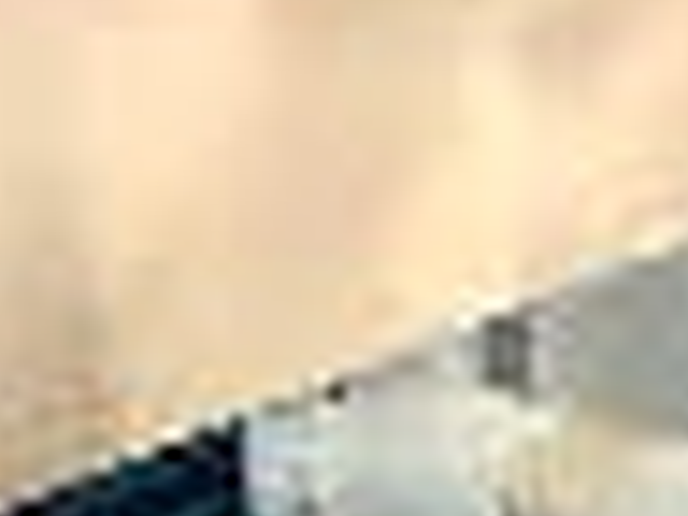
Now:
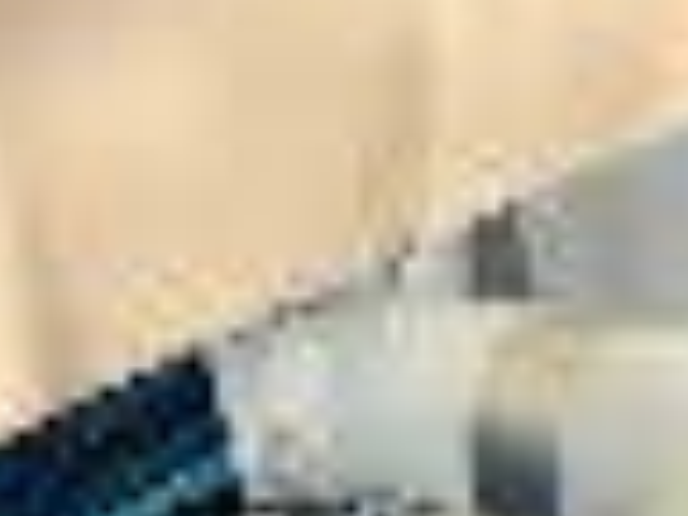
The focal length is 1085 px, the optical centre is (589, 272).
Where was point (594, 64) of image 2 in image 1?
[630, 171]
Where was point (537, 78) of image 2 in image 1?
[575, 182]
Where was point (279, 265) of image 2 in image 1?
[318, 355]
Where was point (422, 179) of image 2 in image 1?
[459, 278]
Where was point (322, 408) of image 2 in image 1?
[344, 489]
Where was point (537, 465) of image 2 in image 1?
out of view
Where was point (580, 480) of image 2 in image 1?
out of view
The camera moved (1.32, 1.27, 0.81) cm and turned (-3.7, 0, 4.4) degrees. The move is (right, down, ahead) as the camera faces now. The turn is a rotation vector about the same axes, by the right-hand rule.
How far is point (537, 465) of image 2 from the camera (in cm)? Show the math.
In image 1: out of view, so can't triangulate
Depth by eye: about 37.2 cm
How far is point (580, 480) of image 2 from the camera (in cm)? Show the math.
In image 1: out of view, so can't triangulate
Depth by eye: about 35.6 cm
